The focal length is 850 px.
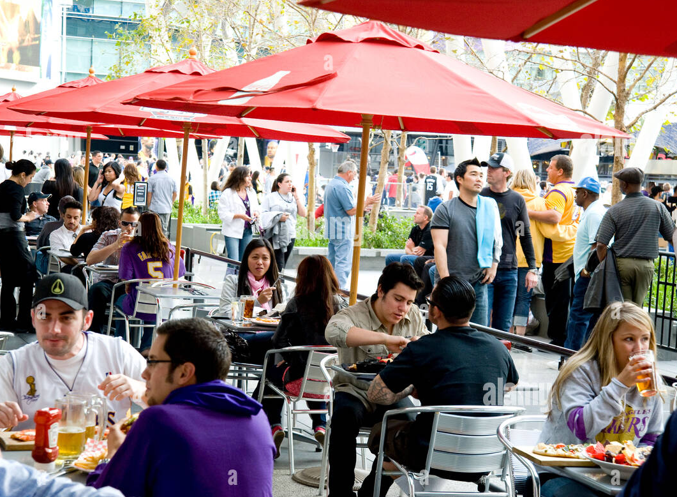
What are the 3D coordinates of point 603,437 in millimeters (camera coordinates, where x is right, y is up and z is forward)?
(1247, -889, 4001)

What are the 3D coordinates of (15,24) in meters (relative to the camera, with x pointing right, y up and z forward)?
(-12.78, 8.87, 33.60)

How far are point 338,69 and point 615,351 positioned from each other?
7.52ft

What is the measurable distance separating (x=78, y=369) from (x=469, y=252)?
16.6 feet

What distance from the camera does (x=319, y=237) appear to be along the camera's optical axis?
20.8 meters

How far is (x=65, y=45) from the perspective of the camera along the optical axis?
5205cm

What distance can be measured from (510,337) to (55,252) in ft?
21.7

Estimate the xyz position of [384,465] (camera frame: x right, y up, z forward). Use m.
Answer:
(0.26, -1.24, 4.83)

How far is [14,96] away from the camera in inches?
499

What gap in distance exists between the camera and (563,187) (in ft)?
33.2

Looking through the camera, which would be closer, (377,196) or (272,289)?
(272,289)

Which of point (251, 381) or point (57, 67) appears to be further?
point (57, 67)

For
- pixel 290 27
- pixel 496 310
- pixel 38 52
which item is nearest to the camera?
pixel 496 310

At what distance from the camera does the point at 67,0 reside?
46331mm

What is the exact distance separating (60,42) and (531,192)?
3854 cm

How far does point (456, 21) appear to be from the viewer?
2733 millimetres

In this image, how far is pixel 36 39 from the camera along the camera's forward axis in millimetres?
35479

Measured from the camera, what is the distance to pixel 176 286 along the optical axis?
26.4ft

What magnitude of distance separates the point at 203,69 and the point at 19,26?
2836cm

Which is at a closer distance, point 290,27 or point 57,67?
point 290,27

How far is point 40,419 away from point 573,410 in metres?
2.40

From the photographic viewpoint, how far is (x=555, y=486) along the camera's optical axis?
3822 mm

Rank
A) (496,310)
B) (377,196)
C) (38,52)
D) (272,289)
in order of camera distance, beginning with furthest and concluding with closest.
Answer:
(38,52) → (377,196) → (496,310) → (272,289)
